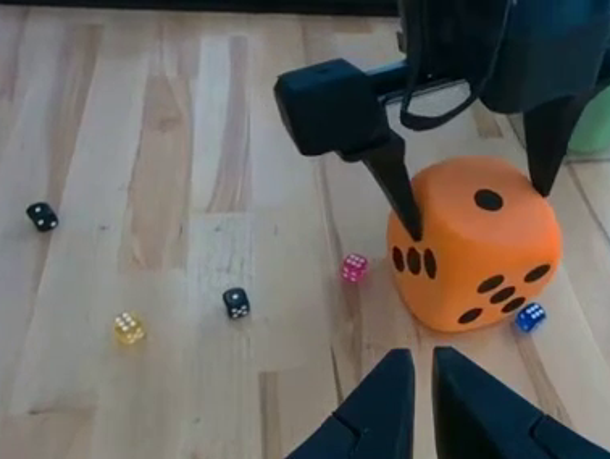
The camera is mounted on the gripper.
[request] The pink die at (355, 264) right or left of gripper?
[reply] Left.
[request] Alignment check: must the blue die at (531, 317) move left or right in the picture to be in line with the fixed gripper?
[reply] Left.
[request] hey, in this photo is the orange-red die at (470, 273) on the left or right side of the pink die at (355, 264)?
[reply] Right.
